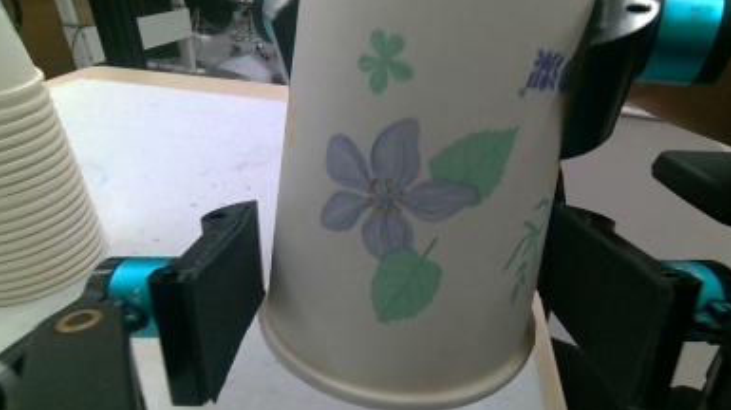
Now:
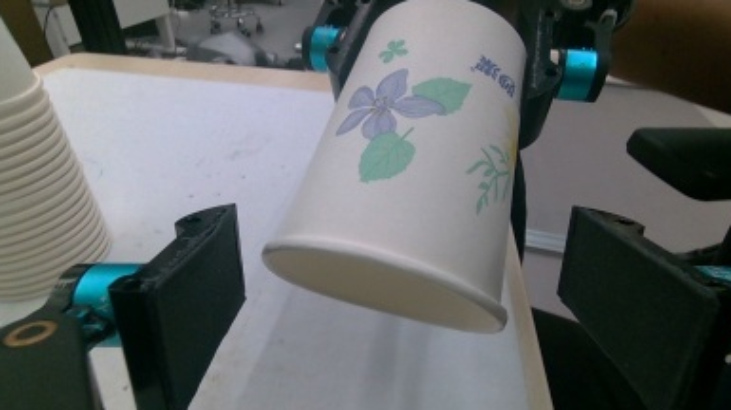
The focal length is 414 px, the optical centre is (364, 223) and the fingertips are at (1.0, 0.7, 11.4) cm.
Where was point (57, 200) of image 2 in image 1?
[54, 198]
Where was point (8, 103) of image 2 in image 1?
[5, 94]
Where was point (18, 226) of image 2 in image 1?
[10, 224]
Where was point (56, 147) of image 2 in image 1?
[53, 143]
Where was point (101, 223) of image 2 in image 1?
[98, 227]
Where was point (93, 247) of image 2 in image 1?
[88, 252]
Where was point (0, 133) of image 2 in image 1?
out of view
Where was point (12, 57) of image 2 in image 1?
[12, 48]
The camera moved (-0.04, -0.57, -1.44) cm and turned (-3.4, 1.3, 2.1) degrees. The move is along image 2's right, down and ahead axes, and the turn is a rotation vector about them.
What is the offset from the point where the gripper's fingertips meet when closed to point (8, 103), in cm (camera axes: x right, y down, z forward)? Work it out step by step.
Same point in image 1: (5, 94)
Lens distortion: small
With the camera's turn undone = (5, 94) rotated by (3.4, -1.3, -2.1) degrees = (-24, 78)
Disparity in x = -24 - 8 = -32 px
Pixels from centre = -24 - 364 = -388 px
Depth = (focal length × move right - pixels from centre × move ahead) / disparity = (414 × (-0.04) - (-388) × (-1.44)) / (-32) = (-16.56 - 558.72) / (-32) = -575.28 / (-32) = 18.0 cm
Right of the camera ≈ -15.7 cm
Down from the camera ≈ -5.3 cm
From the fingertips = (right, down, depth) - fingertips = (-15.7, -5.3, 18.0) - (1.0, 0.7, 11.4) = (-16.7, -6.0, 6.6) cm
Between the fingers? no
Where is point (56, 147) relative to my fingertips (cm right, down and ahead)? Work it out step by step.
Same point in image 1: (53, 143)
Lens distortion: small
With the camera's turn undone = (53, 143) rotated by (3.4, -1.3, -2.1) degrees = (31, 128)
Disparity in x = 31 - 56 = -25 px
Pixels from centre = 31 - 364 = -333 px
Depth = (focal length × move right - pixels from centre × move ahead) / disparity = (414 × (-0.04) - (-333) × (-1.44)) / (-25) = (-16.56 - 479.52) / (-25) = -496.08 / (-25) = 19.8 cm
Right of the camera ≈ -14.9 cm
Down from the camera ≈ -3.7 cm
From the fingertips = (right, down, depth) - fingertips = (-14.9, -3.7, 19.8) - (1.0, 0.7, 11.4) = (-15.9, -4.4, 8.4) cm
Between the fingers? no
